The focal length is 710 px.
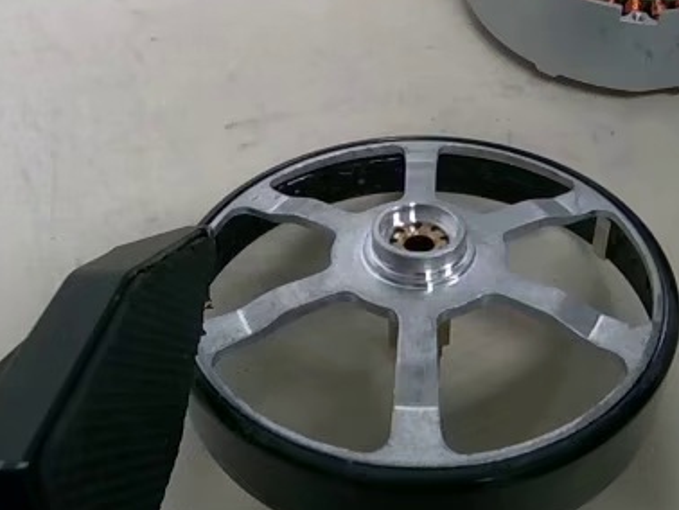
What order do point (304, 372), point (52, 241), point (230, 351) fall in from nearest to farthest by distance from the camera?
point (230, 351), point (304, 372), point (52, 241)

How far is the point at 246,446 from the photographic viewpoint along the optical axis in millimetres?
102

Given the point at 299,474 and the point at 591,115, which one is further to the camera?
the point at 591,115

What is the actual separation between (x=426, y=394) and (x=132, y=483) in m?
0.044

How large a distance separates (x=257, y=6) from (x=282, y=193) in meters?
0.090

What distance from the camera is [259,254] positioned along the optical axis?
0.506 feet

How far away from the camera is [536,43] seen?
168 mm

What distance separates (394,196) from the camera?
0.156 meters

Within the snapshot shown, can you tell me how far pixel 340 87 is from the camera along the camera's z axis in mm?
182

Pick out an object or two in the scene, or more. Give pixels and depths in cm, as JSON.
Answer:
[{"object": "spoked rotor", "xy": [430, 351], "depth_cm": 10.7}]

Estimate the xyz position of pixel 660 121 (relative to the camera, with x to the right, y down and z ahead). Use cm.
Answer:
(7.7, -3.2, 16.3)

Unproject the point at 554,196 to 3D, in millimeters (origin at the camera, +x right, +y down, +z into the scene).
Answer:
(43, -12, 138)

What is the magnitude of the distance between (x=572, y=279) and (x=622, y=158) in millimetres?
37

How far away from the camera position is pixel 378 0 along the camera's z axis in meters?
0.200

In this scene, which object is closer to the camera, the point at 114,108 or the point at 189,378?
the point at 189,378

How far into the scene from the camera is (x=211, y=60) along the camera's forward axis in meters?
0.195

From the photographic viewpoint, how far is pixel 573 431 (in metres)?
0.099

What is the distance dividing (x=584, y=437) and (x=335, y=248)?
5.0 cm
